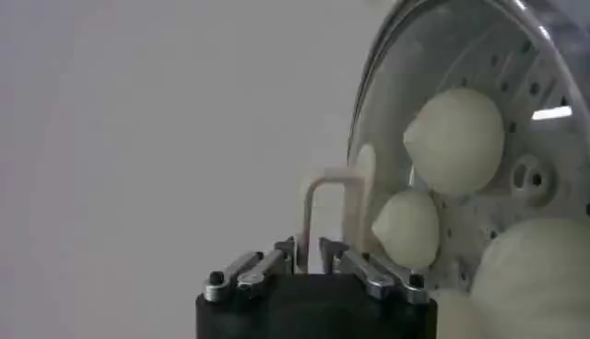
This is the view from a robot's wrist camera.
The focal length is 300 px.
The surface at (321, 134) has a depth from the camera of 55.1 cm.
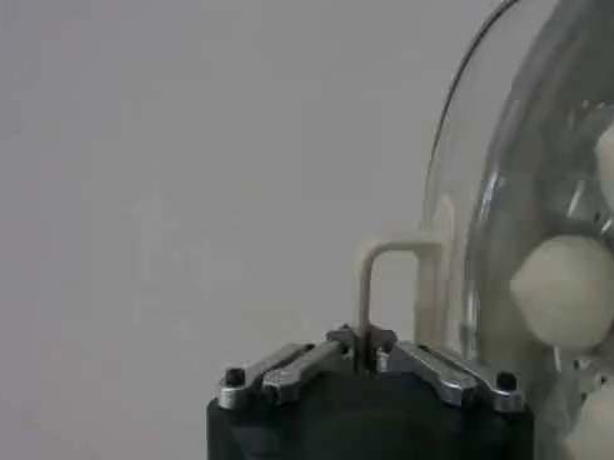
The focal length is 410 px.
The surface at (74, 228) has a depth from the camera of 54.1 cm.
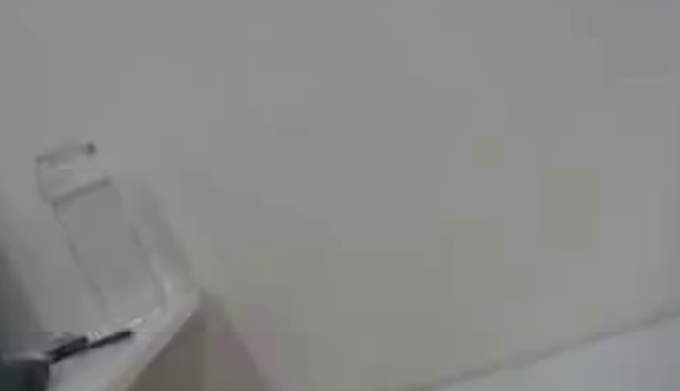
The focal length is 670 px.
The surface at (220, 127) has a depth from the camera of 75.6 cm.
